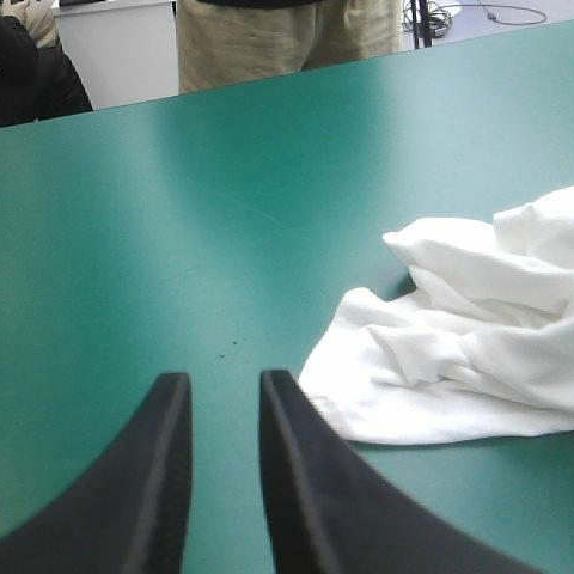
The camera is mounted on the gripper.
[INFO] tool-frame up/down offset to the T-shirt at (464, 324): 90 millimetres down
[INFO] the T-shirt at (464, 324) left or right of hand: right
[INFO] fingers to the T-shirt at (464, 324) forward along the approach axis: 212 millimetres
